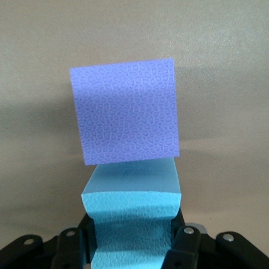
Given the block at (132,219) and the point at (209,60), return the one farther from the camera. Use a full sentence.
Seen from the camera, of the block at (132,219) and the point at (209,60) the further one is the point at (209,60).
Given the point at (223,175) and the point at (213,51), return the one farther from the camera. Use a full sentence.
Seen from the camera, of the point at (223,175) and the point at (213,51) the further one is the point at (223,175).
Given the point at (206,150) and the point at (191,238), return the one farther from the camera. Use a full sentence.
Seen from the camera, of the point at (206,150) and the point at (191,238) the further one is the point at (206,150).
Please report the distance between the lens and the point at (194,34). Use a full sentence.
The point at (194,34) sits 17 centimeters from the camera.
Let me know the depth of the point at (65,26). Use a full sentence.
The distance between the lens and the point at (65,26) is 17 centimeters.
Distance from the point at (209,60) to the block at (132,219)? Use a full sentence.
The direct distance between the block at (132,219) and the point at (209,60) works out to 13 centimeters.
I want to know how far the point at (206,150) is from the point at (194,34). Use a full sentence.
The point at (206,150) and the point at (194,34) are 10 centimeters apart.
